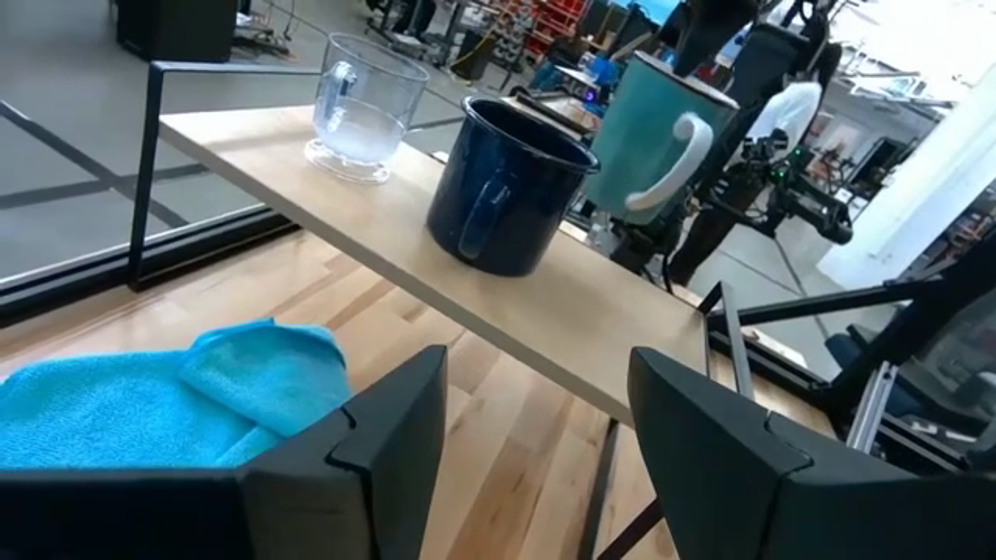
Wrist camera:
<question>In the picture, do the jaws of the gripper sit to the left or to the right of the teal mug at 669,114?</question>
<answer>left</answer>
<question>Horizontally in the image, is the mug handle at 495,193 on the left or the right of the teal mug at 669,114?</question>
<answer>left</answer>
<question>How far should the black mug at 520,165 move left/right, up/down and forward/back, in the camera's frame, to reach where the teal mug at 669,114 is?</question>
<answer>right by 110 millimeters / up by 53 millimeters / forward by 67 millimeters</answer>
